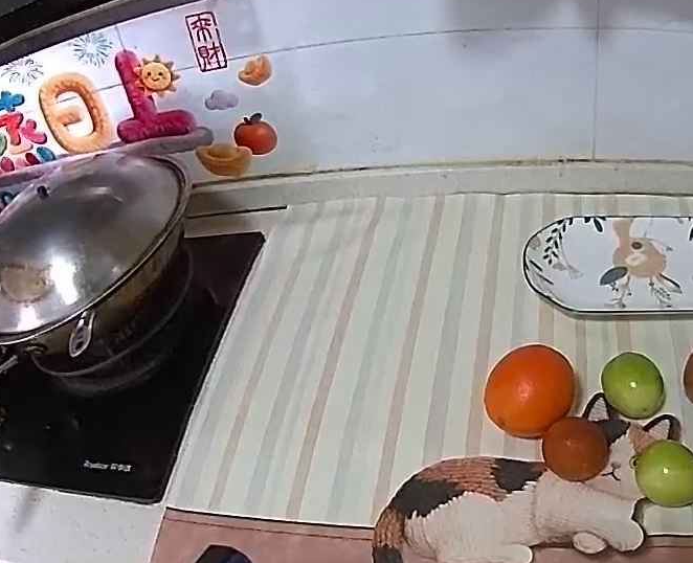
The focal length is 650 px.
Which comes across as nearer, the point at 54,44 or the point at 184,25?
the point at 54,44

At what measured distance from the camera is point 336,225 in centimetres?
86.4

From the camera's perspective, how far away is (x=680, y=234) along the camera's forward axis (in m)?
0.686

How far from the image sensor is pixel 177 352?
2.492 feet

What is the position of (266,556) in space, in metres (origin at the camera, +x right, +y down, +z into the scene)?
(-0.082, 0.241, 0.541)

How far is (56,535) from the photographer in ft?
2.016

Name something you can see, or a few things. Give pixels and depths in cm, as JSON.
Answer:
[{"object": "lidded wok", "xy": [77, 259], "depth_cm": 63.7}, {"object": "striped counter cloth", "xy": [356, 364], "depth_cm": 67.9}, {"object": "oval floral plate", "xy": [645, 278], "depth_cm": 65.9}]

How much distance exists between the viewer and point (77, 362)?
0.705 meters

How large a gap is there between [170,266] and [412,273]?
0.288 m

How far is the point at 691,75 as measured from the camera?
2.162 ft

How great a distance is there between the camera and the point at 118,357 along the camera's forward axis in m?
0.706

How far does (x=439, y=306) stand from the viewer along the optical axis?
0.710m

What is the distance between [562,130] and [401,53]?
223 mm

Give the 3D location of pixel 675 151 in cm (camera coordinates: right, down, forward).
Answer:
(41.1, -17.9, 73.7)

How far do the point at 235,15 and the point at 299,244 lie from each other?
1.021 ft

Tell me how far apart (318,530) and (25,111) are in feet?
2.562

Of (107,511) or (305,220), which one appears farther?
(305,220)

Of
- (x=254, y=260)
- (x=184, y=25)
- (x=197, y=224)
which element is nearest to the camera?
(x=184, y=25)
